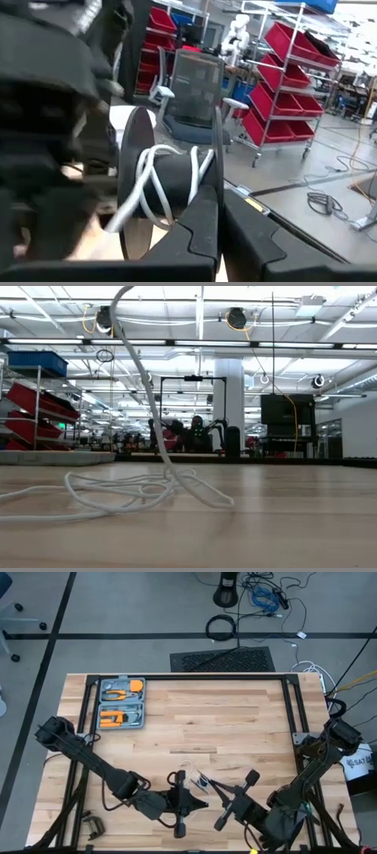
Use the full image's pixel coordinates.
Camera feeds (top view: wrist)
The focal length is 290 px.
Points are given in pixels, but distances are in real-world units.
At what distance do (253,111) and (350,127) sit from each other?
11.639 feet

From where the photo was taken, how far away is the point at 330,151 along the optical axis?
181.32 inches

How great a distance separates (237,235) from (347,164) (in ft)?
15.204

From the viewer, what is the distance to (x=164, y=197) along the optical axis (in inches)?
4.58

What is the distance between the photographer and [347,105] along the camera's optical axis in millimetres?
5773

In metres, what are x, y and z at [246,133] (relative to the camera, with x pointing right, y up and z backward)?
(0.721, 0.087, -3.621)

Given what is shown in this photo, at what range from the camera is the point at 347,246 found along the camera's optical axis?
2121 millimetres

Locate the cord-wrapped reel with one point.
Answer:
(157,200)

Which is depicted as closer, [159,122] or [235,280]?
[235,280]

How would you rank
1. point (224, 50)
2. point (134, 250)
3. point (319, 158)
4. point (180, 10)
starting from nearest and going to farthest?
point (134, 250), point (224, 50), point (319, 158), point (180, 10)

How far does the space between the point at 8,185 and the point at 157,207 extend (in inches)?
2.71

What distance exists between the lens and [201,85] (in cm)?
275.1

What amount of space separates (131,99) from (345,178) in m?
3.219

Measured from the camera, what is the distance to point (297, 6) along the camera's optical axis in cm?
302.0

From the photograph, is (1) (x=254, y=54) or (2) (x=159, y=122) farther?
(1) (x=254, y=54)

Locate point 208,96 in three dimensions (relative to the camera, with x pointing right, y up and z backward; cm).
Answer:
(19.1, 42.1, -276.3)

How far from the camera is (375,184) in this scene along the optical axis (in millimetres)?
3396

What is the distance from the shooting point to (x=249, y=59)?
142.78 inches
